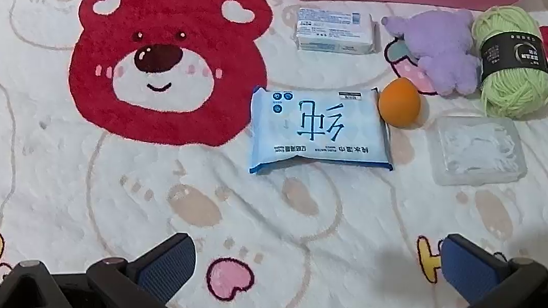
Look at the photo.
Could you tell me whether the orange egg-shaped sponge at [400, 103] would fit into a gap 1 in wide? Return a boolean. false
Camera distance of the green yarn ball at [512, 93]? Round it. approx. 14 in
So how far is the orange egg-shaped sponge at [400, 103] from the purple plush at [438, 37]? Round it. approx. 4 in
